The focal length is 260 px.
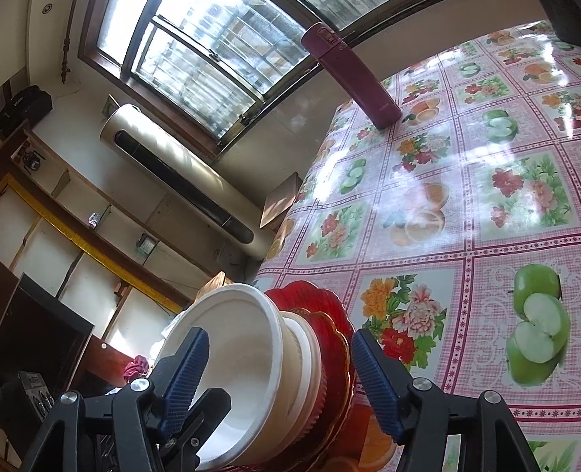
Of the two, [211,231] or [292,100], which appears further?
[211,231]

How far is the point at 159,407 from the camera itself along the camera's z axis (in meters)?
0.064

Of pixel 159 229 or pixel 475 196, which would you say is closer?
pixel 475 196

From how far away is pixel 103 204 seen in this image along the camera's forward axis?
5.407 feet

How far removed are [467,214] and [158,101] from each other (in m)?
2.303

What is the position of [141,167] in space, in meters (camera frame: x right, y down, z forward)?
(-1.092, -0.534, 1.702)

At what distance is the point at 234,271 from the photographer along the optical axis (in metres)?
2.307

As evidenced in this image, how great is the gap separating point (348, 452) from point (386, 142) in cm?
42.6

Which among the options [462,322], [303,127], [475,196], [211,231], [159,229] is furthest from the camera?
[211,231]

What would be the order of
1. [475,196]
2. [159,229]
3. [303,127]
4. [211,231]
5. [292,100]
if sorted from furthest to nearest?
[211,231] → [159,229] → [303,127] → [292,100] → [475,196]

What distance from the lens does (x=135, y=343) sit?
65.46 inches

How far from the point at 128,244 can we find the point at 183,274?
510 millimetres

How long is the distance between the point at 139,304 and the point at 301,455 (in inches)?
79.77

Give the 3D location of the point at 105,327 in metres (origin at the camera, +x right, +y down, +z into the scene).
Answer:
(-1.382, 0.652, 1.529)

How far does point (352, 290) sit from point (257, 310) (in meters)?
0.113

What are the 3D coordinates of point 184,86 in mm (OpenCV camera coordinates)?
(-817, -1221, 1741)

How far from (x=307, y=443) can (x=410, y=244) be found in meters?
0.201

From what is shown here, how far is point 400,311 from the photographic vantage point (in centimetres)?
20.4

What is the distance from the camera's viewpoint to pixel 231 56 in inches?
56.08

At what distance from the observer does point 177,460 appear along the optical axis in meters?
0.080

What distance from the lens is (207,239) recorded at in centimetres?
225.2

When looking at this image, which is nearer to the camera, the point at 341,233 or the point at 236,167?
the point at 341,233

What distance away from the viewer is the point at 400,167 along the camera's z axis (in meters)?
0.335
